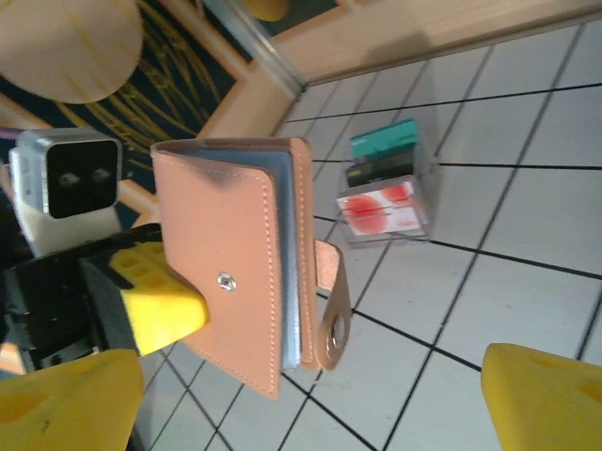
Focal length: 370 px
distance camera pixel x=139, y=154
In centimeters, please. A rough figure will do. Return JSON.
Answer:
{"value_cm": 71}
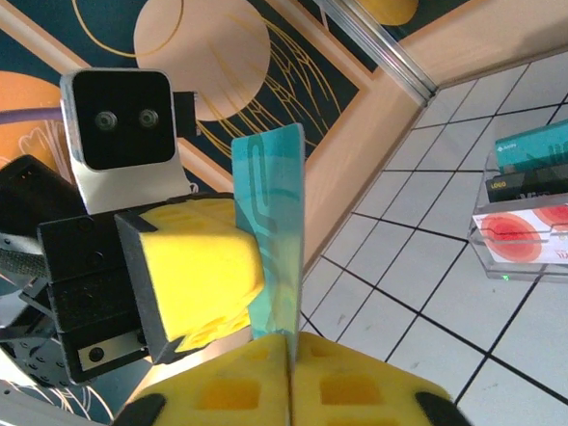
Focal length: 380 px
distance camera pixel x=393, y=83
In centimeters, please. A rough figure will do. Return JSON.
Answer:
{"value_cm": 82}
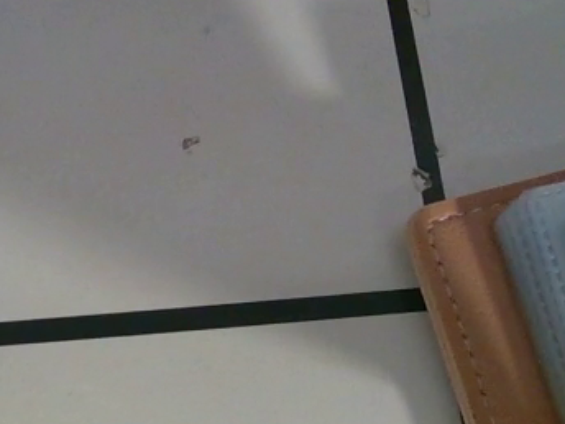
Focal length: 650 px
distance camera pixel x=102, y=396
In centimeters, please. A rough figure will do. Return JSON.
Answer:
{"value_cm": 10}
